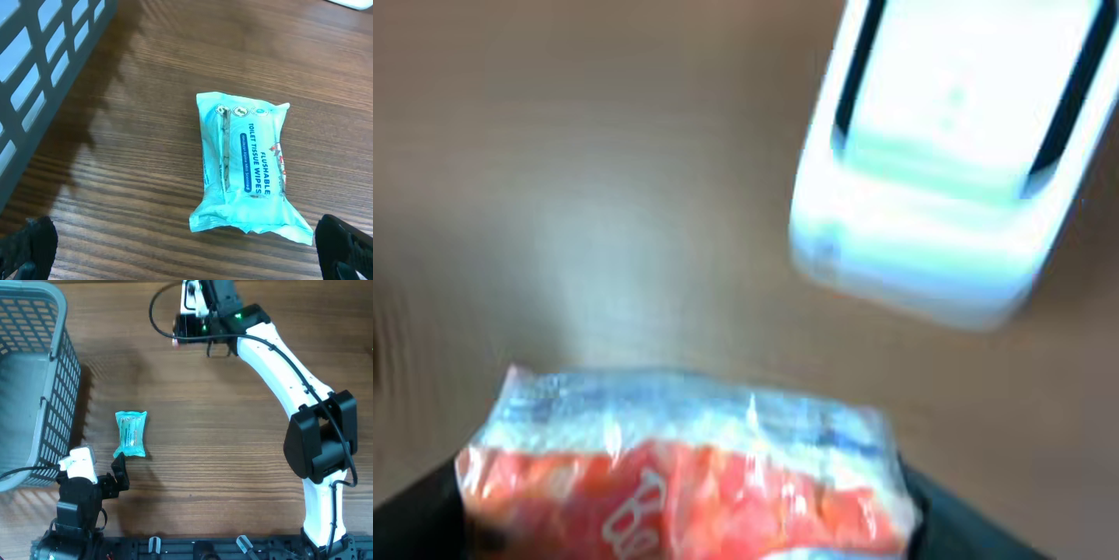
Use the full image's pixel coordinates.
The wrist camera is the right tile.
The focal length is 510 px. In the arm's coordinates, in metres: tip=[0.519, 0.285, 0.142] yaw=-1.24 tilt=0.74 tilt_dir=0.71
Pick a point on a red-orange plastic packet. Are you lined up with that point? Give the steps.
Red-orange plastic packet: pixel (684, 466)
Where the gripper would land if lowered vertically: (678, 463)
Offset right in the image ≈ 0.010 m
Offset up in the image ≈ 0.003 m
Image right, in the arm's axes = (cos(yaw), sin(yaw)) = (cos(-1.24), sin(-1.24)) = (0.325, -0.946)
Image up, in the arm's axes = (-sin(yaw), cos(yaw)) = (0.946, 0.325)
Move = offset right × image right + offset up × image up = 0.010 × (0.325, -0.946) + 0.003 × (0.946, 0.325) = (0.006, -0.008) m
Goal = tip + move = (0.519, 0.285) + (0.006, -0.008) = (0.525, 0.277) m
Distance to move = √(0.006² + (-0.008)²) = 0.010 m
Lined up (within 0.02 m)? 0.010 < 0.02, so yes
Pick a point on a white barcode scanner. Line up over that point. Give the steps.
White barcode scanner: pixel (964, 156)
Where the gripper would land if lowered vertically: (678, 463)
Offset right in the image ≈ 0.074 m
Offset up in the image ≈ 0.092 m
Image right, in the arm's axes = (cos(yaw), sin(yaw)) = (cos(-1.24), sin(-1.24)) = (0.325, -0.946)
Image up, in the arm's axes = (-sin(yaw), cos(yaw)) = (0.946, 0.325)
Move = offset right × image right + offset up × image up = 0.074 × (0.325, -0.946) + 0.092 × (0.946, 0.325) = (0.111, -0.040) m
Goal = tip + move = (0.519, 0.285) + (0.111, -0.040) = (0.630, 0.245) m
Distance to move = √(0.111² + (-0.040)²) = 0.118 m
Lined up to begin with (within 0.02 m)? 0.118 ≥ 0.02, so no
